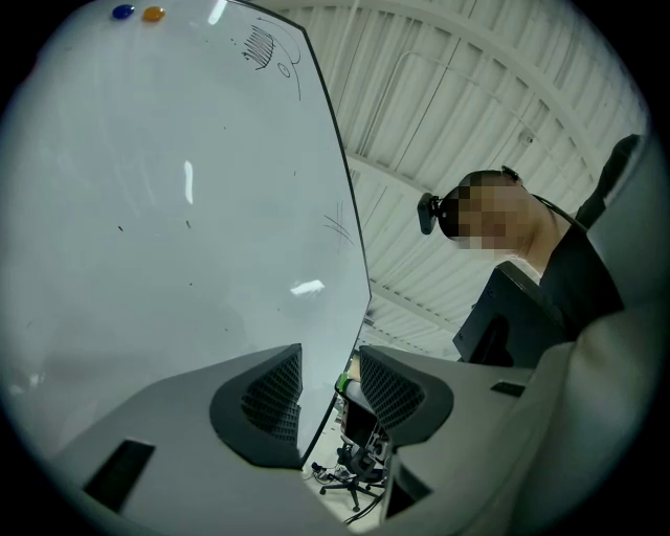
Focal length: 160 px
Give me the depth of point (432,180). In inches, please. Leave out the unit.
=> 51.2
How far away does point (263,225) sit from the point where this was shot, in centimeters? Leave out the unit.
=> 23.0
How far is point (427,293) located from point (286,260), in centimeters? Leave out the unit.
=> 280.6
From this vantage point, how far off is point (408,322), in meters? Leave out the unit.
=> 3.313
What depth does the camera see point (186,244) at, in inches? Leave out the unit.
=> 5.4
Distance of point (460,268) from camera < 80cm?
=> No
